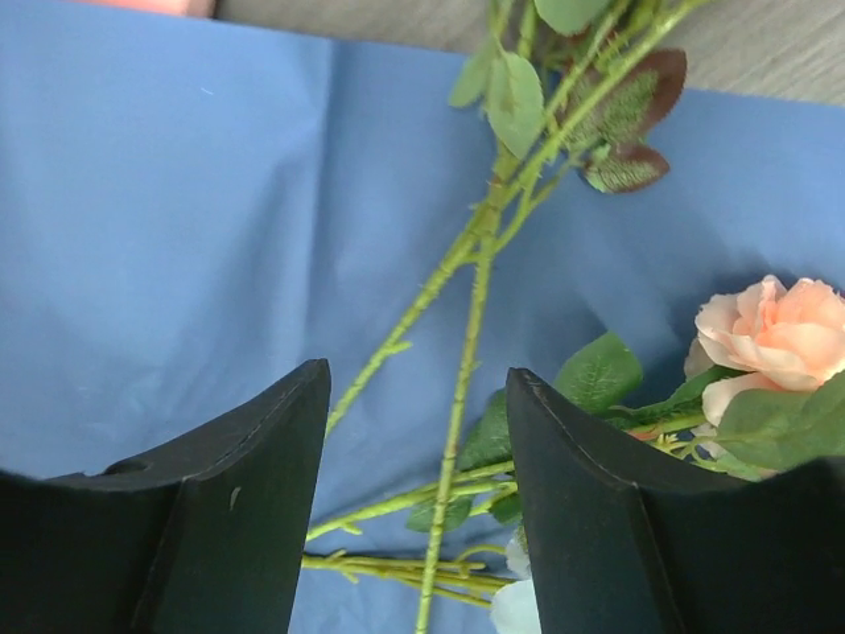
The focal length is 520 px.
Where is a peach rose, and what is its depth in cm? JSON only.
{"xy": [775, 333], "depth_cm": 15.9}
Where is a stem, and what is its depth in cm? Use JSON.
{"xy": [494, 211], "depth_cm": 21.0}
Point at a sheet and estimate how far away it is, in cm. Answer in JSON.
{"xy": [233, 198], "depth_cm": 24.2}
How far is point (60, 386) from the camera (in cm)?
30.7
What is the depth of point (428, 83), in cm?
20.6
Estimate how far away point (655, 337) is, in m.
0.200
